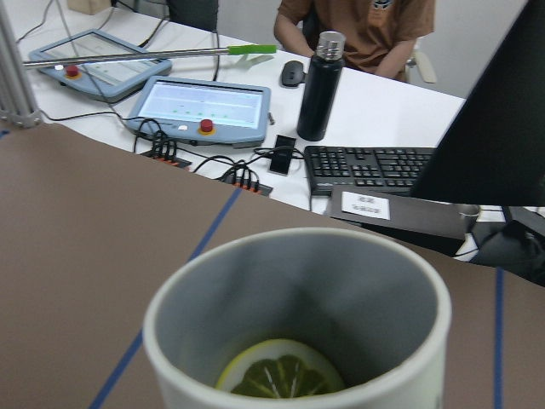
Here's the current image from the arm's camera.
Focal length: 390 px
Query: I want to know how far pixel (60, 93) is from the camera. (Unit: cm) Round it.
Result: About 91 cm.
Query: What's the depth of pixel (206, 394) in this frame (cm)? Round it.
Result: 10 cm or so.
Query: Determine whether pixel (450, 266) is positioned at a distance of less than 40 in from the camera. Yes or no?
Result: Yes
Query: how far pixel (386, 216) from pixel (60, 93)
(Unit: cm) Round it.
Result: Somewhere around 78 cm.
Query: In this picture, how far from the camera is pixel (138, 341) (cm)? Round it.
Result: Maybe 44 cm.
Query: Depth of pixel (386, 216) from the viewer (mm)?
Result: It's 659 mm away.
